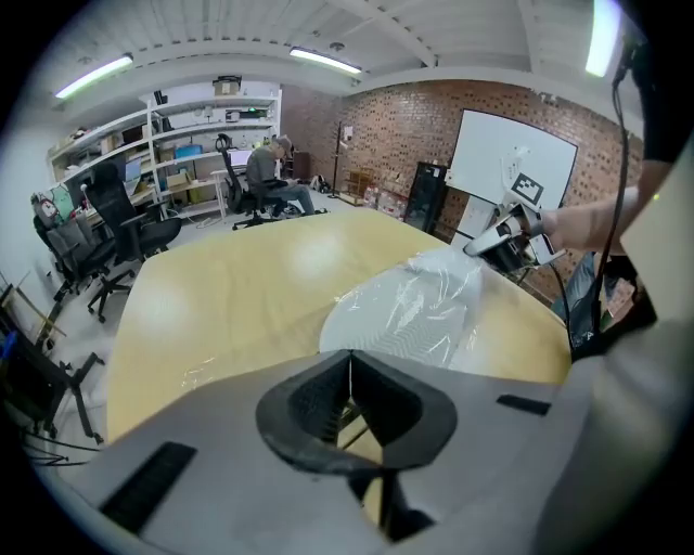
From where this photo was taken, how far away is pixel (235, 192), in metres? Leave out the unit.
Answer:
1.38
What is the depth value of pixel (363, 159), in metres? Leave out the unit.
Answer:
3.07
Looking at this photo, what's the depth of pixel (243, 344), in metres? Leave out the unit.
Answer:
0.13
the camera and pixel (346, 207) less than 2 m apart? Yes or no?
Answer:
no
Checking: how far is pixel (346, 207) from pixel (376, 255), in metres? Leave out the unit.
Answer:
3.08
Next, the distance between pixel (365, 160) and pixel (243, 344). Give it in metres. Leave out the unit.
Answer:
3.83
